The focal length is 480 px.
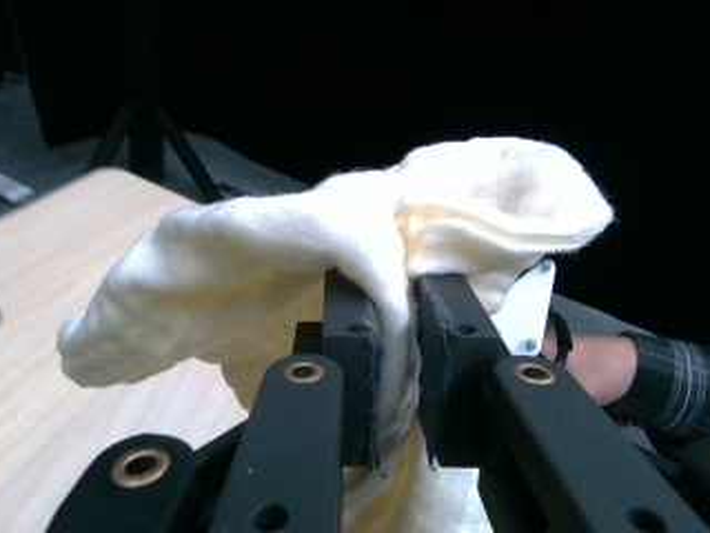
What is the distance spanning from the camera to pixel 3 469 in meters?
0.30

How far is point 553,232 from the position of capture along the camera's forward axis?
0.10 meters

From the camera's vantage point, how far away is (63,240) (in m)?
0.46

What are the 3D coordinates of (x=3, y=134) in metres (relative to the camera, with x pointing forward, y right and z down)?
(1.686, -1.258, -0.473)

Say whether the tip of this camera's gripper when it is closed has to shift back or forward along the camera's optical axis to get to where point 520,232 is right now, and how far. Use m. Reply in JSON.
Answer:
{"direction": "back", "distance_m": 0.017}

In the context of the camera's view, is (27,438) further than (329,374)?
Yes

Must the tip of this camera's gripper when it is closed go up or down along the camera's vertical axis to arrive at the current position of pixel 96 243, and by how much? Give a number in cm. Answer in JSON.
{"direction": "up", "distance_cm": 3.1}

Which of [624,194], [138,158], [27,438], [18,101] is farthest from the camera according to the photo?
[18,101]

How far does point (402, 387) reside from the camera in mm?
95

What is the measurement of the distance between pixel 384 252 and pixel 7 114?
2221 millimetres

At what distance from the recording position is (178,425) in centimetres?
34.9

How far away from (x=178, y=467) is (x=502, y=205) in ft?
0.26

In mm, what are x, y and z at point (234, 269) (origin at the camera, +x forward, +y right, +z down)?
(104, -26, 1)

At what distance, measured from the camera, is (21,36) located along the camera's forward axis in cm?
123.6

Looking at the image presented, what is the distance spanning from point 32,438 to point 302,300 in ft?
1.02

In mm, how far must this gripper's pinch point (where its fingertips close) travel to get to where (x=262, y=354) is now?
42

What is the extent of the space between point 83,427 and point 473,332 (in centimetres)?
34.4

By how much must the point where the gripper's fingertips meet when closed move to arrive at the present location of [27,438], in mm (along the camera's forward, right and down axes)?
(203, -227, 108)

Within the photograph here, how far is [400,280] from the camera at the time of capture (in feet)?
0.31

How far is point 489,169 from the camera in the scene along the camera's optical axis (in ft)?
0.35

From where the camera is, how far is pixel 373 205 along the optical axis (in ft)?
0.32

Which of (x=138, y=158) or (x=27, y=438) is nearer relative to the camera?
(x=27, y=438)

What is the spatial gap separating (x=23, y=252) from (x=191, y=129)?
44.69 inches

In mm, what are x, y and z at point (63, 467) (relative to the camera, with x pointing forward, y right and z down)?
(309, -191, 131)

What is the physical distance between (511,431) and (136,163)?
5.586 feet

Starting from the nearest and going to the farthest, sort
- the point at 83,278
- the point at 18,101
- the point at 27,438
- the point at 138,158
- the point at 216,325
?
the point at 216,325, the point at 27,438, the point at 83,278, the point at 138,158, the point at 18,101

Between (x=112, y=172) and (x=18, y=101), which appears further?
(x=18, y=101)
